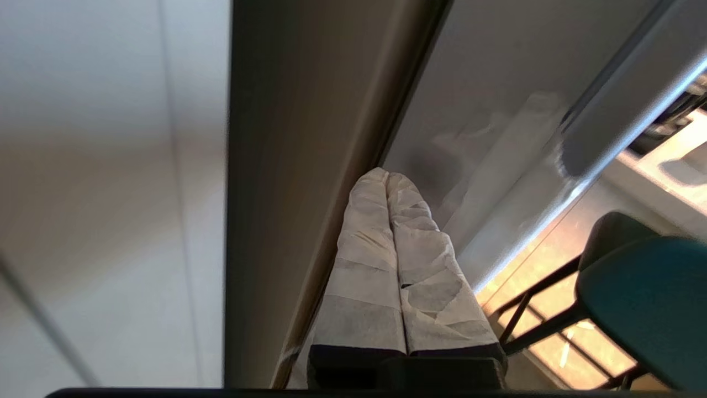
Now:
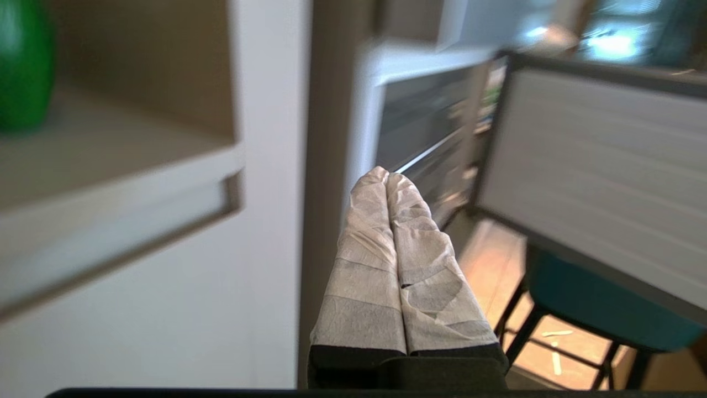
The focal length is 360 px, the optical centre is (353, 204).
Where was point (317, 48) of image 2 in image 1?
out of view
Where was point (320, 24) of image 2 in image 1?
out of view
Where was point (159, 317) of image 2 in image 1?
out of view
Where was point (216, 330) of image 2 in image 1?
out of view
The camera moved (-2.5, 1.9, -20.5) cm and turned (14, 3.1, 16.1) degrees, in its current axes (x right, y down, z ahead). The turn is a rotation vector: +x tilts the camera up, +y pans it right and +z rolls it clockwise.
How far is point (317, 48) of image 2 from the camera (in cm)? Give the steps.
Match in image 1: out of view, so can't triangulate
Depth ~ 27.2 cm
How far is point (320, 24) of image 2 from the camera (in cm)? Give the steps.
Match in image 1: out of view, so can't triangulate
Depth ~ 26.4 cm
